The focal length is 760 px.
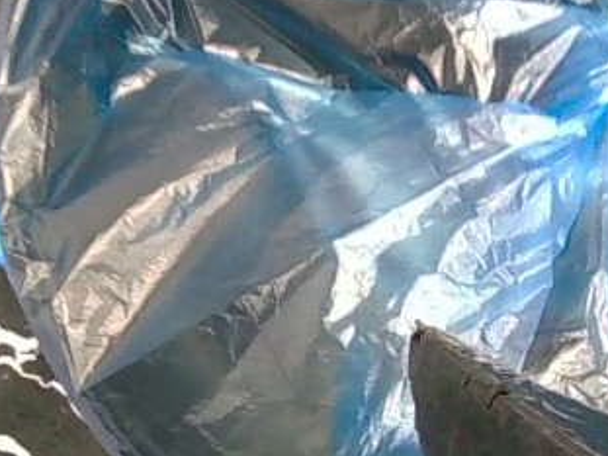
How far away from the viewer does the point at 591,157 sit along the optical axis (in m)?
0.193

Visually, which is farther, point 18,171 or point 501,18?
point 501,18

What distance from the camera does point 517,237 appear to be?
18.2cm

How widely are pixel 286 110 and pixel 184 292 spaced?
6.1cm

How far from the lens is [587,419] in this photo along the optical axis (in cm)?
10.3

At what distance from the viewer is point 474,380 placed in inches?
4.69

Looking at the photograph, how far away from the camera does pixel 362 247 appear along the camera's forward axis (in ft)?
0.565

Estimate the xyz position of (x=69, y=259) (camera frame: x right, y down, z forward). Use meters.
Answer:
(-0.054, 0.007, 0.169)

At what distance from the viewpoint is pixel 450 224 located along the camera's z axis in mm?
178

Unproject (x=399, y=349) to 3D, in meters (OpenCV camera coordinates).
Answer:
(0.020, 0.026, 0.169)

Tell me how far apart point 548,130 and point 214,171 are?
0.080 metres

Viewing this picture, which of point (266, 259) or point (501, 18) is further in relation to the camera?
point (501, 18)

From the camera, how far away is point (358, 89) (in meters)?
0.204

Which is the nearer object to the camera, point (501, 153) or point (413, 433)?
point (413, 433)

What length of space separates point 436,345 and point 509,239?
5.2cm

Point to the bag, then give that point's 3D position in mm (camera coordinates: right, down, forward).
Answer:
(352, 163), at (11, -15, 185)

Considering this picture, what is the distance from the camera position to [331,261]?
0.558ft
